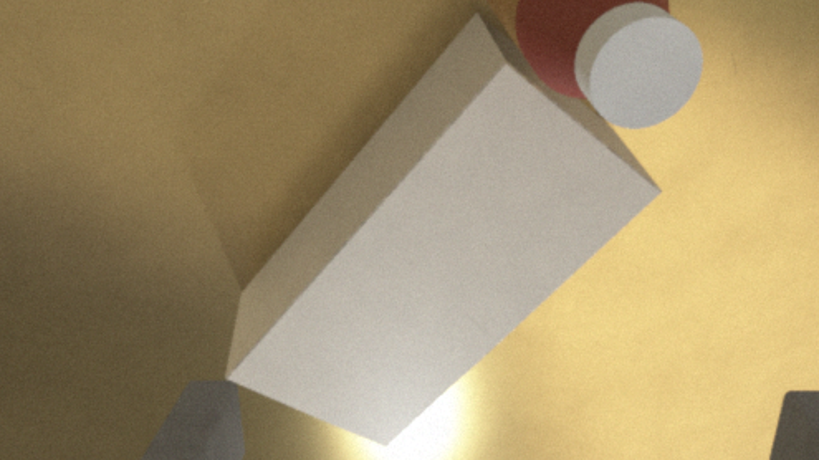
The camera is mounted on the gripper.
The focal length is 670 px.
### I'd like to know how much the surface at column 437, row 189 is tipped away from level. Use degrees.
0 deg

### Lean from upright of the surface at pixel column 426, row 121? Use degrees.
0 deg

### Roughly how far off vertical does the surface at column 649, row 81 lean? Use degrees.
90 deg

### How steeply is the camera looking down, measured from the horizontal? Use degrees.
56 deg

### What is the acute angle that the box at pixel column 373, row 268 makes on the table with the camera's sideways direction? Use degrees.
51 deg

